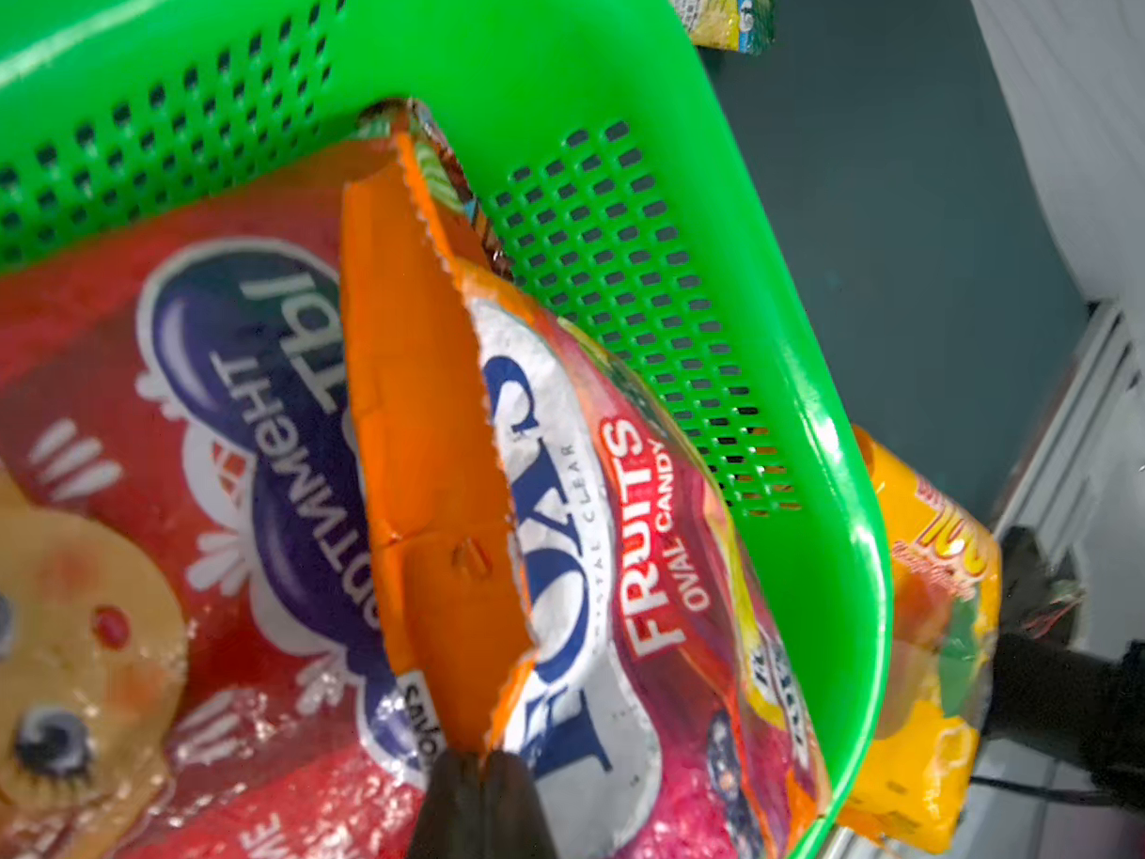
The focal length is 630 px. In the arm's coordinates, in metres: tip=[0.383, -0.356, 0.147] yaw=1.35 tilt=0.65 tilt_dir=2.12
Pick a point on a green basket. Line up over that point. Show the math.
Green basket: at (95, 85)
Spot straight below the gripper: (413, 713)
Offset right in the image ≈ -0.050 m
Offset up in the image ≈ 0.107 m
Image right, in the arm's axes = (cos(yaw), sin(yaw)) = (cos(1.35), sin(1.35)) = (0.219, 0.976)
Image up, in the arm's axes = (-sin(yaw), cos(yaw)) = (-0.976, 0.219)
Move = offset right · image right + offset up · image up = -0.050 · (0.219, 0.976) + 0.107 · (-0.976, 0.219) = (-0.115, -0.025) m
Target = tip + move = (0.383, -0.356) + (-0.115, -0.025) = (0.268, -0.381) m
Length of the move = √((-0.115)² + (-0.025)²) = 0.118 m
Lined up before the move (within 0.02 m)? 0.118 ≥ 0.02, so no
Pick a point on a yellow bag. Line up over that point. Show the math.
Yellow bag: at (903, 805)
Spot straight below the gripper: (413, 713)
Offset right in the image ≈ 0.225 m
Offset up in the image ≈ -0.097 m
Image right, in the arm's axes = (cos(yaw), sin(yaw)) = (cos(1.35), sin(1.35)) = (0.219, 0.976)
Image up, in the arm's axes = (-sin(yaw), cos(yaw)) = (-0.976, 0.219)
Move = offset right · image right + offset up · image up = 0.225 · (0.219, 0.976) + (-0.097) · (-0.976, 0.219) = (0.144, 0.198) m
Target = tip + move = (0.383, -0.356) + (0.144, 0.198) = (0.527, -0.158) m
Length of the move = √(0.144² + 0.198²) = 0.245 m
Lined up before the move (within 0.02 m)? 0.245 ≥ 0.02, so no
